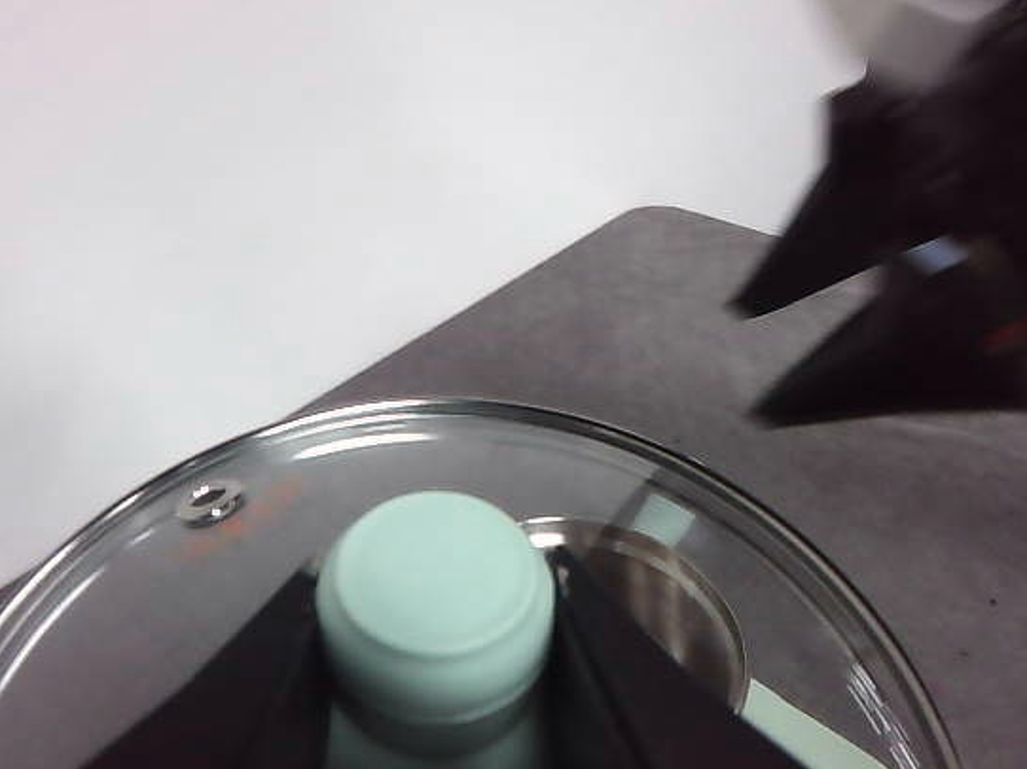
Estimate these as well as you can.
**Question:** How wide must the gripper open to fit around the mint-green knob near (432, 588)?
**Answer:** Approx. 0.03 m.

**Question:** Estimate depth: the mint-green knob near (432, 588).
**Answer:** Approx. 0.10 m.

**Question:** what is distance of the lid near (146, 593) to the camera
**Answer:** Approx. 0.16 m.

